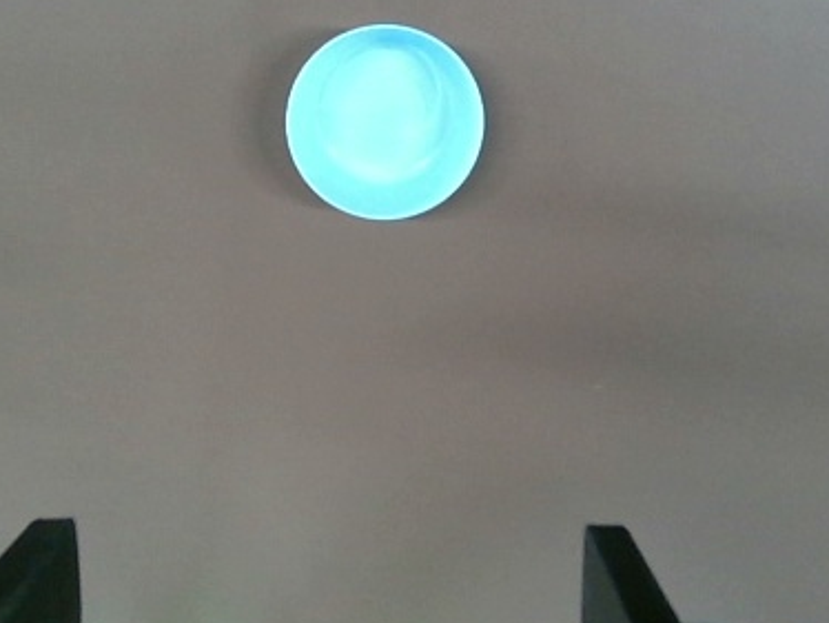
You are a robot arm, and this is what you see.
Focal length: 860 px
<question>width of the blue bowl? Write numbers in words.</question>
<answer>twelve centimetres</answer>
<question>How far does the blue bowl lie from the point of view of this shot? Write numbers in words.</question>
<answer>fifty-six centimetres</answer>
